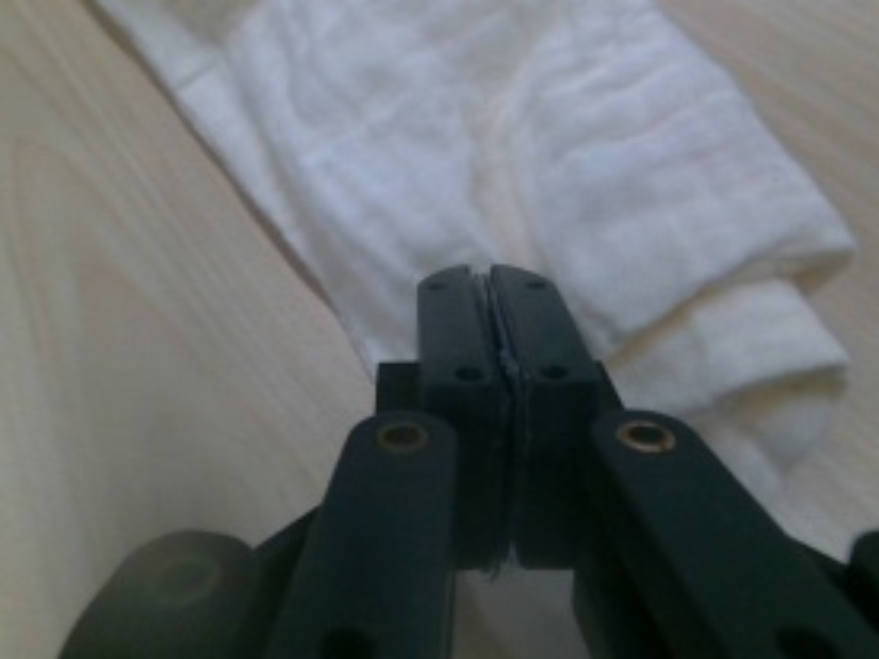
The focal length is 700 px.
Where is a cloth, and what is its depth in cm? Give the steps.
Pixel: (450, 100)
Edge pixels: (310, 271), (648, 0)
Apparent size = sqrt((648 - 310)^2 + (271 - 0)^2) = 433 px
True size: about 7.9 cm
Depth = focal length * true size / apparent size = 700 * 7.9 / 433 = 12.8 cm
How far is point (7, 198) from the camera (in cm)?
14.8
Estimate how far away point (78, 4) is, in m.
0.17
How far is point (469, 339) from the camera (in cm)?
8.3
